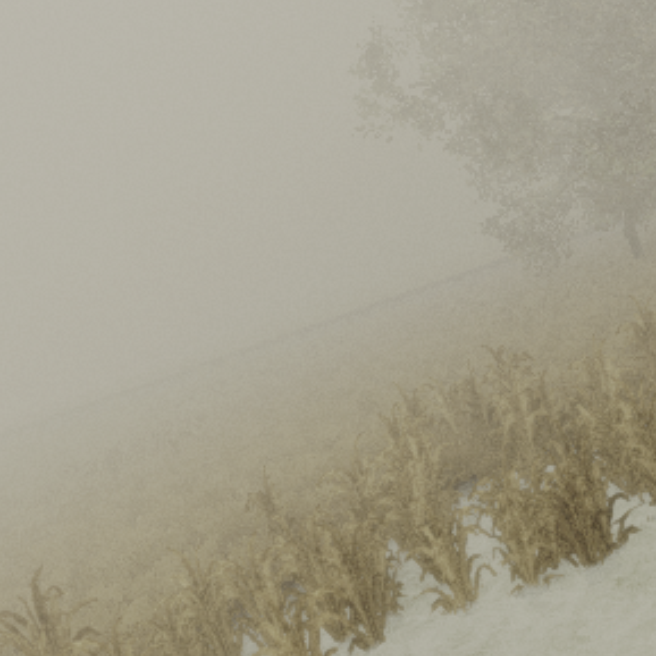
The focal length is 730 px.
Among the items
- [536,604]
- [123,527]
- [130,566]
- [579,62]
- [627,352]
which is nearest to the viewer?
[536,604]

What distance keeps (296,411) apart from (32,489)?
368 inches

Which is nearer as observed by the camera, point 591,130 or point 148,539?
point 148,539

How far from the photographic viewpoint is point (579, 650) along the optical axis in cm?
726

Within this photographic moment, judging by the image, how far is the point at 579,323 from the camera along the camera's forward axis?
1823 cm

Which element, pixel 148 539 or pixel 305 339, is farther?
pixel 305 339

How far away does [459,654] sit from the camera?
26.2 ft

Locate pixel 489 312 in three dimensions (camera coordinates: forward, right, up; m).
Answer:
(24.87, 5.77, 0.55)

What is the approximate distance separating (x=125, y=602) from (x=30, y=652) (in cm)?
494

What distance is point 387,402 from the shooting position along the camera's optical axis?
1681cm

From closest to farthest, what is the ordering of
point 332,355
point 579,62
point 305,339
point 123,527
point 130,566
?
point 130,566 < point 123,527 < point 579,62 < point 332,355 < point 305,339

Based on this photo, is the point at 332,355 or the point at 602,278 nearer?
the point at 602,278

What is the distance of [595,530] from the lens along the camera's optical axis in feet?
24.7

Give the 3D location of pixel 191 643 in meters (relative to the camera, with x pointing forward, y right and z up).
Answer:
(8.44, -1.41, -3.49)

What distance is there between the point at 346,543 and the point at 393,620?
149 cm

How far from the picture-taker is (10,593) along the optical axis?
14.2 metres

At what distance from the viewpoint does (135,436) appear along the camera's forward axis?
2664cm

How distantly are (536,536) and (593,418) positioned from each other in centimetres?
182

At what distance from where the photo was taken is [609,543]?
7.99 m

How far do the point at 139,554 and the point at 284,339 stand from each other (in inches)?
1106

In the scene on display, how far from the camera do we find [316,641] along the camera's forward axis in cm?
724
